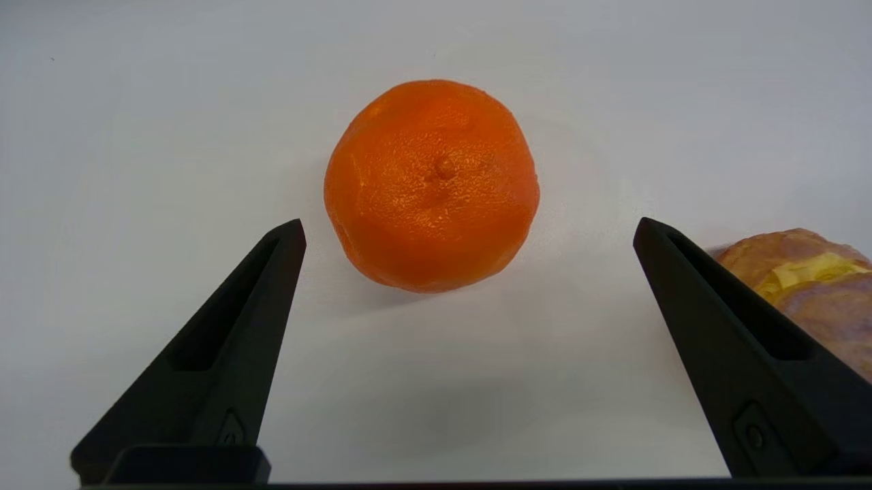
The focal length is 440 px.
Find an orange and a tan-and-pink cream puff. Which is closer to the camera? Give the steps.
Orange: pixel (432, 184), depth: about 13.0 cm
Tan-and-pink cream puff: pixel (804, 286), depth: about 15.5 cm
Compare the depths: 13.0 < 15.5
Answer: orange
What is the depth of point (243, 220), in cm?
20.0
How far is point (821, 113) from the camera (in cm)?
21.1
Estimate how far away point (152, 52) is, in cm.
20.5
